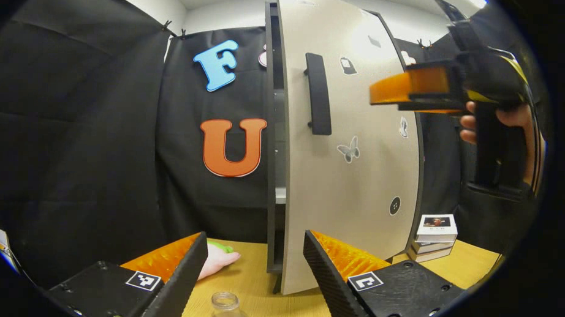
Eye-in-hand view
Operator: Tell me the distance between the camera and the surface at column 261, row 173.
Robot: 0.797 m
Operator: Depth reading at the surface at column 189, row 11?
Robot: 1.276 m
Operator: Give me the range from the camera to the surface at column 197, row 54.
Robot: 0.846 m
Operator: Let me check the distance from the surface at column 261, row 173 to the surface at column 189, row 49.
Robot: 0.874 m
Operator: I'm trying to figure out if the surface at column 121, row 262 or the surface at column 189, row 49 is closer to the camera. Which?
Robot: the surface at column 121, row 262
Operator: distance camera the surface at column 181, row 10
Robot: 1.214 m
